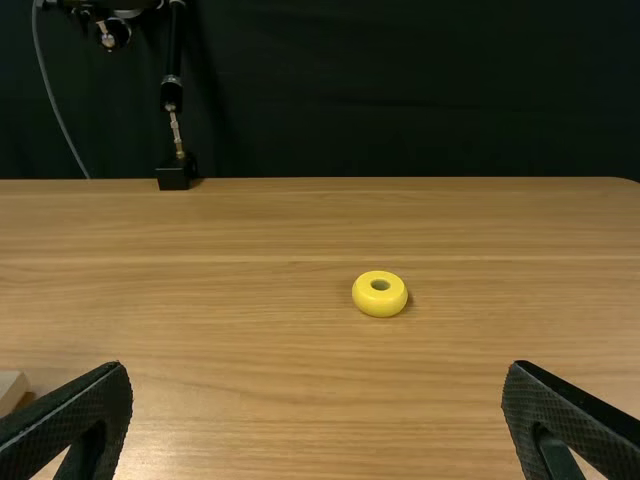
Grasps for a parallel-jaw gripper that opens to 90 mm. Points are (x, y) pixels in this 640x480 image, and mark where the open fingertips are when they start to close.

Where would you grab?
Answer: [[340, 296], [418, 304]]

